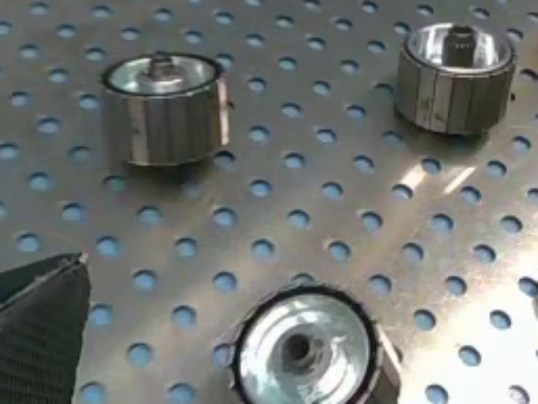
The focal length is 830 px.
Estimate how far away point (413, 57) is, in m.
0.263
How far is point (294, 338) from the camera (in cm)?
19.9
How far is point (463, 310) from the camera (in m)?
0.230
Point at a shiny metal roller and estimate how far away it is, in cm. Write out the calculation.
Position in the image: (166, 103)
Edges: (103, 108), (227, 108)
Span in the image = 227 − 103 = 124 px
Real span ≈ 3.6 cm
Depth = focal length × real span / span in the image = 830 × 3.6 / 124 = 24.1 cm
